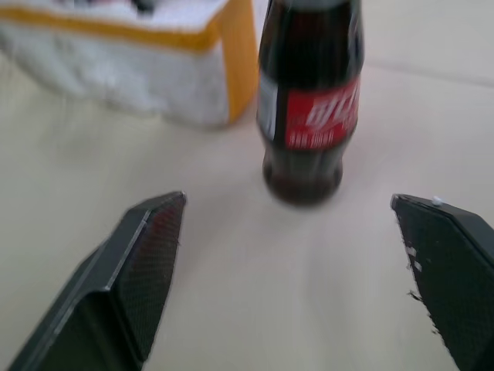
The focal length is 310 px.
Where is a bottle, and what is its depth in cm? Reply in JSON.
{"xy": [311, 50], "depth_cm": 13.3}
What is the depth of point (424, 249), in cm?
8.1
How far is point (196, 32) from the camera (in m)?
0.18
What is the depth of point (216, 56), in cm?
19.7
